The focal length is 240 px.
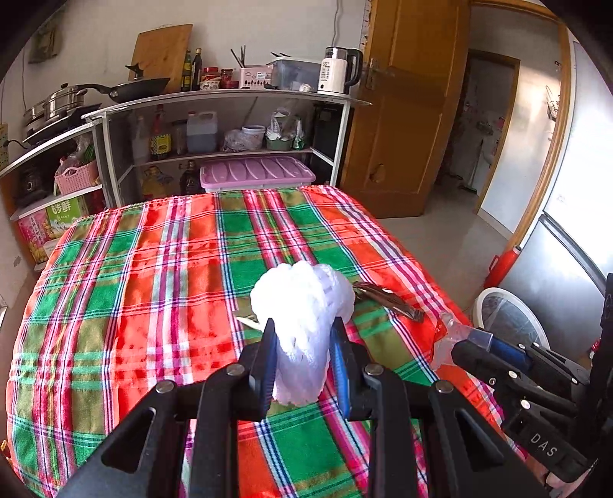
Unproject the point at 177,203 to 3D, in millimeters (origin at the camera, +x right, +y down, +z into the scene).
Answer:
(-214, -101, 351)

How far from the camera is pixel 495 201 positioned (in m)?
1.806

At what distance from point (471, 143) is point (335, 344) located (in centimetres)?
378.7

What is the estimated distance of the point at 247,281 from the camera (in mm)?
254

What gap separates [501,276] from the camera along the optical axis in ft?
3.007

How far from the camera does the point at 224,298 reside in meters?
0.229

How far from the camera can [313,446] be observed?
5.29 inches

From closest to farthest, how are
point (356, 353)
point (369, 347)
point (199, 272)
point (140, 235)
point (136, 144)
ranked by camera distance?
point (356, 353), point (369, 347), point (199, 272), point (140, 235), point (136, 144)

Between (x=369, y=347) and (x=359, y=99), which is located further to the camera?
(x=359, y=99)

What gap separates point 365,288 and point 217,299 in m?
0.158

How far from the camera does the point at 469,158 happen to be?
2.570 m

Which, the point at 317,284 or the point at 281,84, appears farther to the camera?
the point at 281,84

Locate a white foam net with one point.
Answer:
[302, 326]

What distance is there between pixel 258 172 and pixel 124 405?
1.033m

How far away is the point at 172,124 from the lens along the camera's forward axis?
2.836 feet

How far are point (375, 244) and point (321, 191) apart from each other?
17.9 centimetres

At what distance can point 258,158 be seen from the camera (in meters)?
1.197

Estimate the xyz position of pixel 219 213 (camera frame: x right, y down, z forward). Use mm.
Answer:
(-127, -77, 339)
